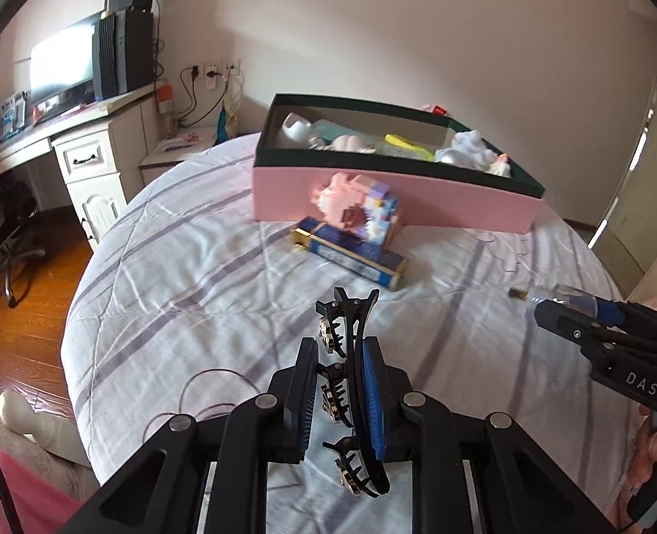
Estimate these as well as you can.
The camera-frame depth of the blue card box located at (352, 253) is 17.8 centimetres.
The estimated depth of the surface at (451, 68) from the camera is 112.0 centimetres.
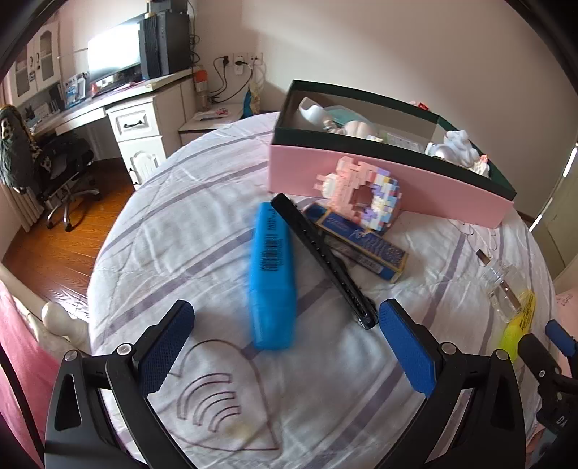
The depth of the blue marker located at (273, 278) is 11.4 centimetres.
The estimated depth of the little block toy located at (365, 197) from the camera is 15.0 centimetres.
